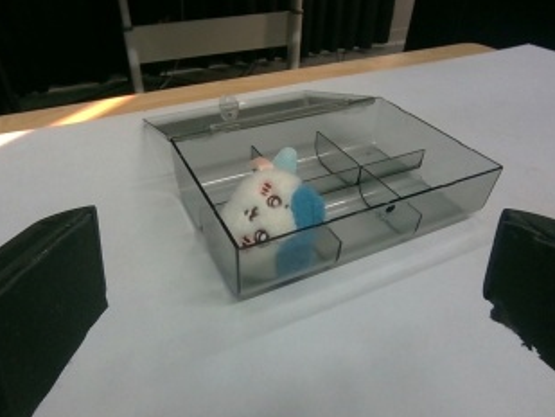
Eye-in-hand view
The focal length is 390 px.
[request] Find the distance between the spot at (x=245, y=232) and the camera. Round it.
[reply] 0.21m
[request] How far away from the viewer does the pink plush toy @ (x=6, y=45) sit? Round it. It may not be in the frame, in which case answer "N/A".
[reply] N/A
